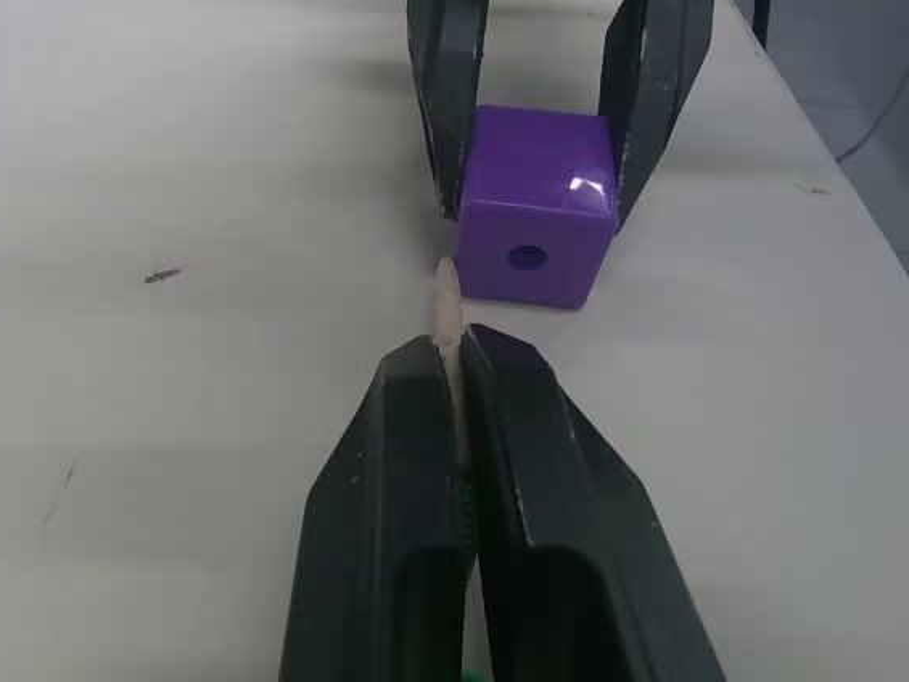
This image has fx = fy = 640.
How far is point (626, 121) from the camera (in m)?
0.121
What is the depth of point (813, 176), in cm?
14.9
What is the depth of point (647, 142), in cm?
11.9
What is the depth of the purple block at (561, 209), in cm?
11.5
